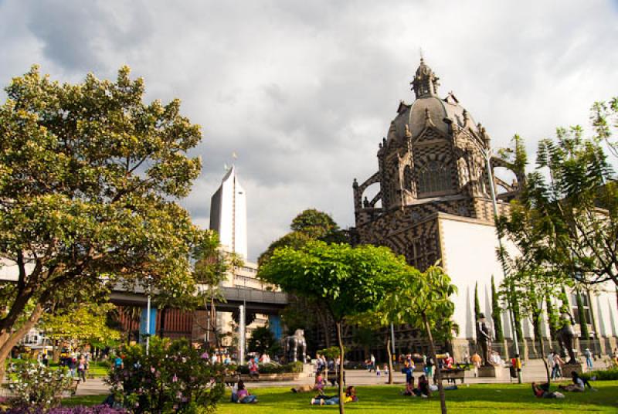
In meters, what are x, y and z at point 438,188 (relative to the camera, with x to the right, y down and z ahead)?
(17.39, -2.54, 62.69)

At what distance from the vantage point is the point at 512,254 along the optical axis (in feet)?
160

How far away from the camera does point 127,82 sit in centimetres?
1669

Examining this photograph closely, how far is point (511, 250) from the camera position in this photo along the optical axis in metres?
49.7

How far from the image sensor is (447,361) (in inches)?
1298

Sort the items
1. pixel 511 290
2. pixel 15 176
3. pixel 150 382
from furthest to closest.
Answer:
pixel 511 290
pixel 15 176
pixel 150 382

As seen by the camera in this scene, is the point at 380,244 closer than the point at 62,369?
No

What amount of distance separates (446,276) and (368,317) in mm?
26721

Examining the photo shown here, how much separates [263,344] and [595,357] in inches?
1690

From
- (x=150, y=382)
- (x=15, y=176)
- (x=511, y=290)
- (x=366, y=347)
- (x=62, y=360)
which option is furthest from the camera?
(x=366, y=347)

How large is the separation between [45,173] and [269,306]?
59.5m

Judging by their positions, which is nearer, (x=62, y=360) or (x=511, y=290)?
(x=511, y=290)

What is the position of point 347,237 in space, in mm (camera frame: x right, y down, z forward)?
(5432, 4334, 66250)

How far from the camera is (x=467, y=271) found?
1889 inches

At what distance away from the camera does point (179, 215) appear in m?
17.0

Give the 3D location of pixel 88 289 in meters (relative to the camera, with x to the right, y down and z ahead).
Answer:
(-8.97, 3.35, 18.97)

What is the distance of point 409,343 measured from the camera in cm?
4856

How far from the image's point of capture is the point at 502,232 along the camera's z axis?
18844 millimetres

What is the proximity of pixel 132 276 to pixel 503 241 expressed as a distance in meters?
37.9

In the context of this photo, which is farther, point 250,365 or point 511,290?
point 250,365

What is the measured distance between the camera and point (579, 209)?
1614 cm

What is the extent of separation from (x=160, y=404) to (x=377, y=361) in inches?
1915

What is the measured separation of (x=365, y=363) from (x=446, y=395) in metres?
31.9
